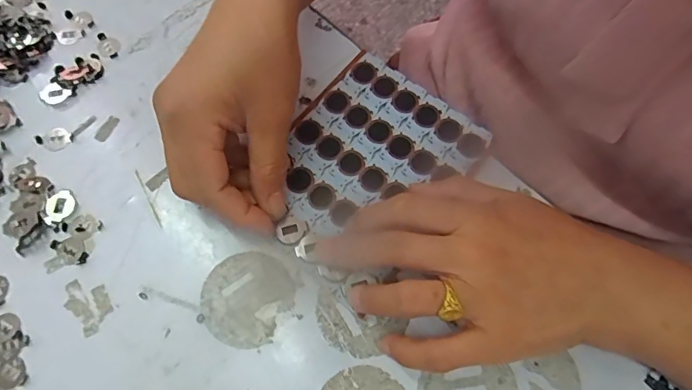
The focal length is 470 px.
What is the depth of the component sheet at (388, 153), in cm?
30.8
